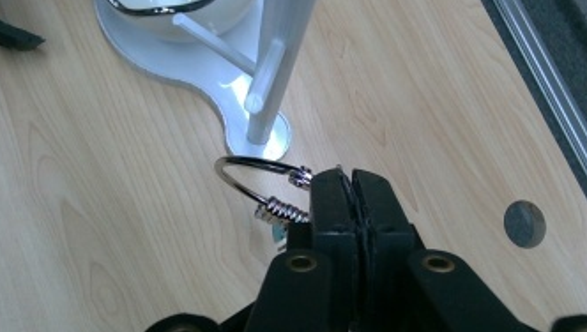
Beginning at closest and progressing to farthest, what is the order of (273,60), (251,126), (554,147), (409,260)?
(409,260), (273,60), (251,126), (554,147)

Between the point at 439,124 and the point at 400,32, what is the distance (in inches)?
4.15

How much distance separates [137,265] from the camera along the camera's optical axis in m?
0.318

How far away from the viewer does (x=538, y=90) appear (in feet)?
3.684

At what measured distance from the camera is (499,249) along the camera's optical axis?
370 millimetres

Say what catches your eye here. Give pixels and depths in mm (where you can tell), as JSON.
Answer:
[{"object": "key ring", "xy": [259, 177]}, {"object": "peg", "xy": [269, 71], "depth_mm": 167}]

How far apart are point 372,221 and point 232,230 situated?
0.266 meters

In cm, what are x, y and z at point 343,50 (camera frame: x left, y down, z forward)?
(-5.1, -11.6, 38.7)

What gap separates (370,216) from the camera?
8.5 cm

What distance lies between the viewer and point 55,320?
302 millimetres

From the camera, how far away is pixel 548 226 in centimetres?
38.4

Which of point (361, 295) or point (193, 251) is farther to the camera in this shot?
point (193, 251)

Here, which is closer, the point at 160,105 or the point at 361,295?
the point at 361,295

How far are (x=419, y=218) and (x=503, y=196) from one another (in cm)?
9.7

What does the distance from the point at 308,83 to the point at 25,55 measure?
24.6 cm

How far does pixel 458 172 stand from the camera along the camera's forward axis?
380mm

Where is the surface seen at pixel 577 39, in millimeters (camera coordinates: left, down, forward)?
(-892, -398, 1166)

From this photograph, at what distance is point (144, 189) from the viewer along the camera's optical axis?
1.087 ft
